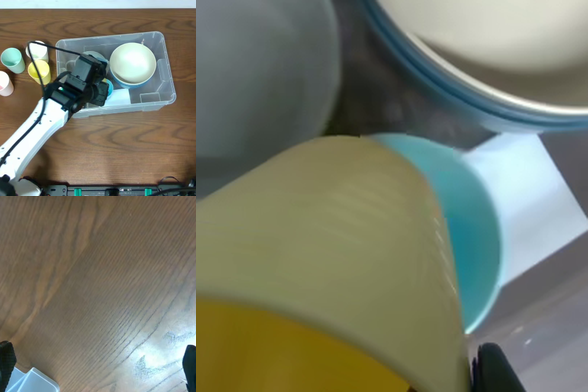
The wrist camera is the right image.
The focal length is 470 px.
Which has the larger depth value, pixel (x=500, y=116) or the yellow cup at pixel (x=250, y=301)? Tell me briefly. Pixel (x=500, y=116) is more distant.
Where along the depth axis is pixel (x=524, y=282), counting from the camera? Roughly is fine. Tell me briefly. Close to 0.25 m.
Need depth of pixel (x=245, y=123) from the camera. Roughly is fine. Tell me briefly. 0.24 m, roughly.
